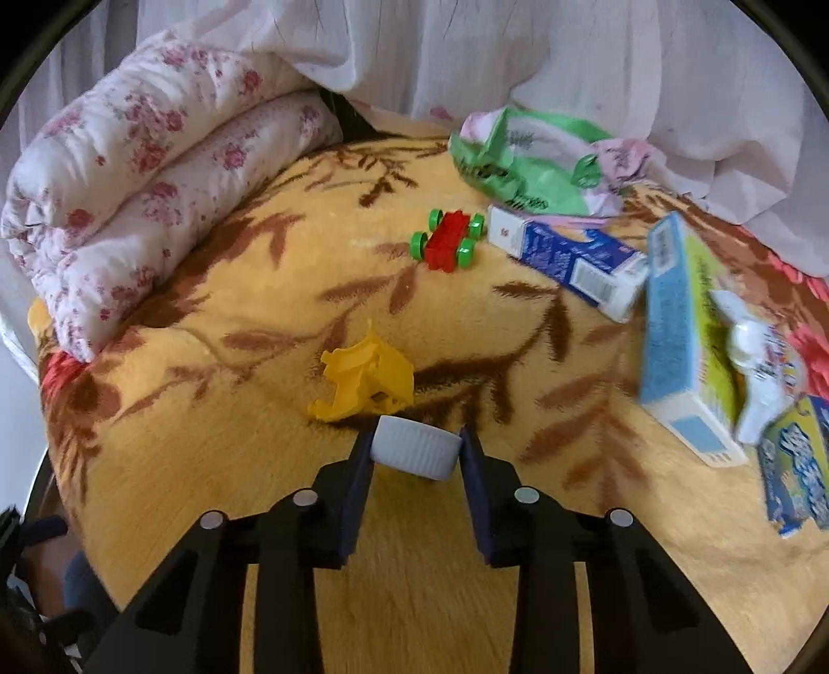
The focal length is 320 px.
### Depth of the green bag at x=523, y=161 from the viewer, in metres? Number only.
0.159

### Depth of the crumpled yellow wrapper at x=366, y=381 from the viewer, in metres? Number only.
0.141

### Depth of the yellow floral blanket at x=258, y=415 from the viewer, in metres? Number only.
0.146

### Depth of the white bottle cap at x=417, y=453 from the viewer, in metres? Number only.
0.102

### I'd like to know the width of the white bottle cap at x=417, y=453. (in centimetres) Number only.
1.7

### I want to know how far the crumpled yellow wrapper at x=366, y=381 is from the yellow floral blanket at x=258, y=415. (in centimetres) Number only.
6.0

